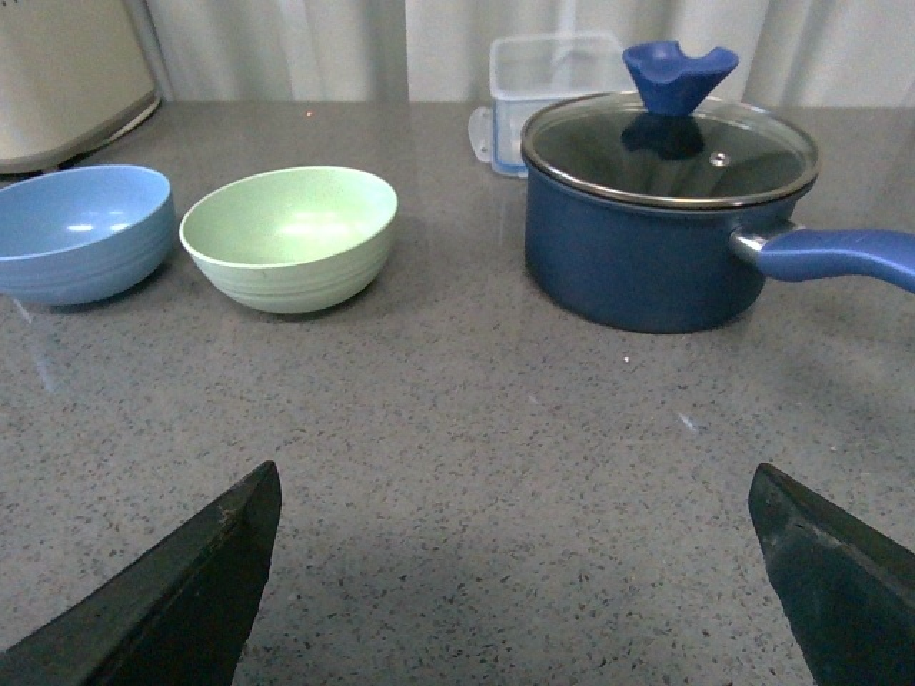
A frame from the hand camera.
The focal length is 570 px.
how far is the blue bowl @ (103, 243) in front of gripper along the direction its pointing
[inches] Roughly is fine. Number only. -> 9
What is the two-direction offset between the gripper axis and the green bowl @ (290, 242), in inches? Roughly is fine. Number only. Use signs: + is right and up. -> (-5, -3)
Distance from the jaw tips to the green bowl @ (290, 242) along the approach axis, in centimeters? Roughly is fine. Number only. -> 31
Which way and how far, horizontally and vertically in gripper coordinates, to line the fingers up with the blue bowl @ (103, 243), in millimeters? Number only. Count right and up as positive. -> (-215, -41)
